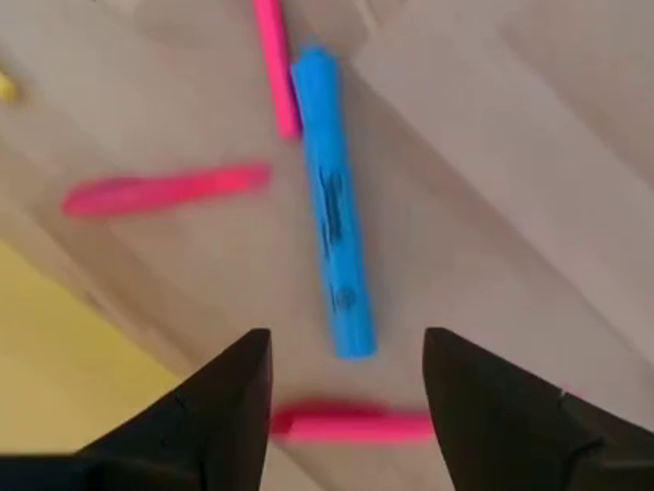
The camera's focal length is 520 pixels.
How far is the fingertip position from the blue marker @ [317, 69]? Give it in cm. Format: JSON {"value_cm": 12.3}
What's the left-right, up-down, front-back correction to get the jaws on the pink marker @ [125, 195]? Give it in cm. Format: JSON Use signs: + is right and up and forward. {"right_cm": -8.5, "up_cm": 0.9, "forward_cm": 11.6}
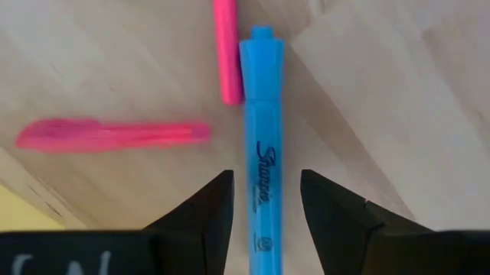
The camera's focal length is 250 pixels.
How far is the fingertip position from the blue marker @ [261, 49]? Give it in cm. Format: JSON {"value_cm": 5.6}
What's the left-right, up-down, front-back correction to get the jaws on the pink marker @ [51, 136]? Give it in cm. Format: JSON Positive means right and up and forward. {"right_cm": -10.2, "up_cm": 1.8, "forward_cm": 1.2}
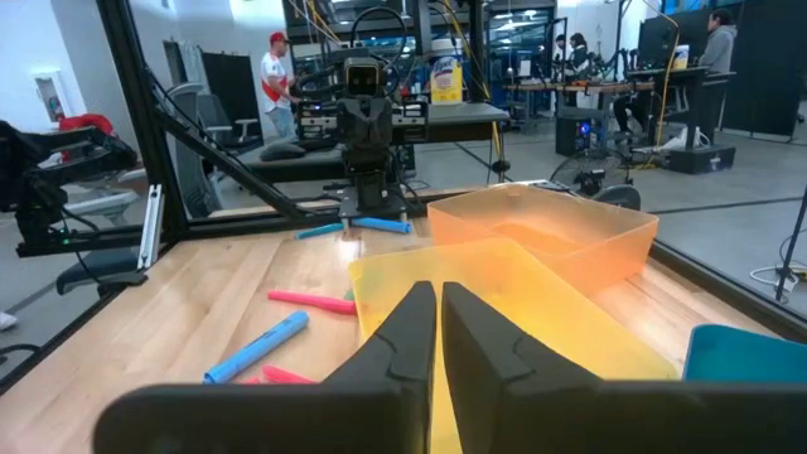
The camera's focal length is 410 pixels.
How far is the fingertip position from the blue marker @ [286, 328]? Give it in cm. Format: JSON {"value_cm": 34.5}
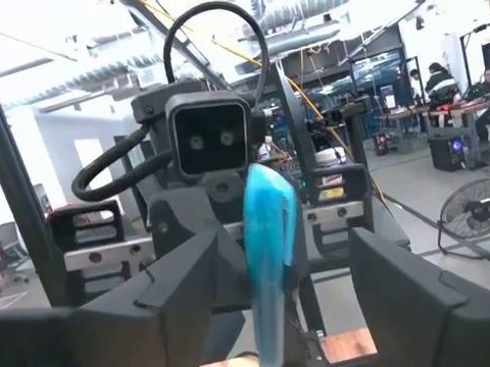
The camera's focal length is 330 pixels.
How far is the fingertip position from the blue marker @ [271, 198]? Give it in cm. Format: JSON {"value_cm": 2.2}
